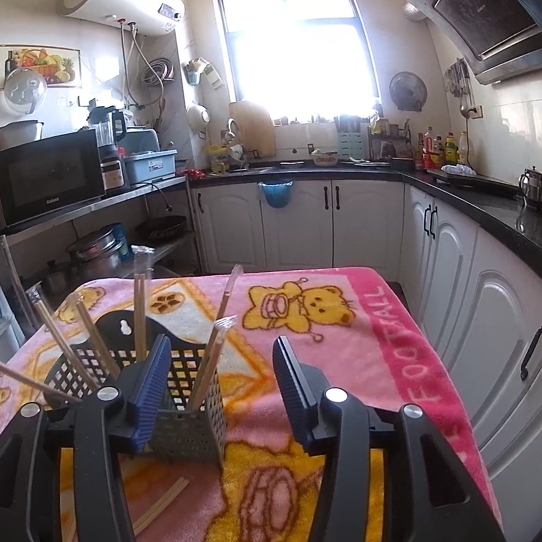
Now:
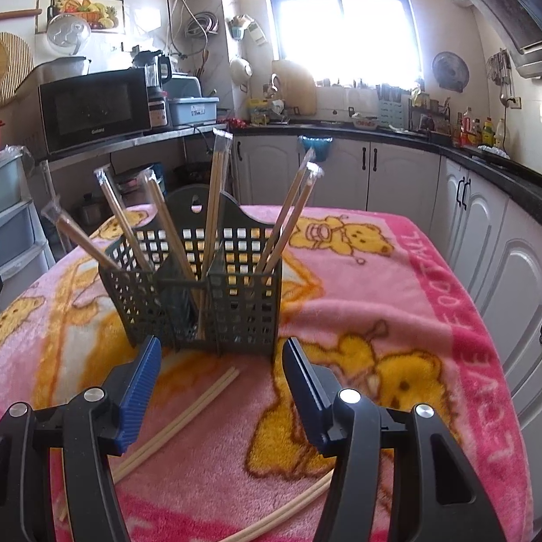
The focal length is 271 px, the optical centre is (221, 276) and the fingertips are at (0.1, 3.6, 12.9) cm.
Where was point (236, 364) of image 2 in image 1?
[185, 474]
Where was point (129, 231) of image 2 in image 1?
[68, 350]
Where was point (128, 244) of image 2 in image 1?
[70, 362]
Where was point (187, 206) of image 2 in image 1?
[118, 329]
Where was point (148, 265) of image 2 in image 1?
[93, 379]
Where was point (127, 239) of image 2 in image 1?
[68, 358]
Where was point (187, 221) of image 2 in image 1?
[120, 343]
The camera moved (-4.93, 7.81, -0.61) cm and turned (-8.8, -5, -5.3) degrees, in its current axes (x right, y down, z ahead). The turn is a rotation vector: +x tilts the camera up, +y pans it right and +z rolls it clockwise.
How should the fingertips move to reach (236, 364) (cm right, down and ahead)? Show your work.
Match in image 1: (185, 474)
Lens distortion: too large to triangulate
Depth by eye ≈ 27.3 cm
Right of the camera ≈ 1.6 cm
Down from the camera ≈ 9.2 cm
Offset = (right, down, depth) - fingertips = (1.6, 9.2, 27.3) - (0.1, 3.6, 12.9) = (1.5, 5.6, 14.4) cm
Would the fingertips close on that exact spot? no
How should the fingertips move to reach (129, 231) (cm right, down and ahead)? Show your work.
Match in image 1: (68, 350)
Lens distortion: too large to triangulate
Depth by eye ≈ 29.1 cm
Right of the camera ≈ -10.4 cm
Down from the camera ≈ -5.1 cm
Offset = (right, down, depth) - fingertips = (-10.4, -5.1, 29.1) - (0.1, 3.6, 12.9) = (-10.5, -8.7, 16.2) cm
Would the fingertips close on that exact spot? no
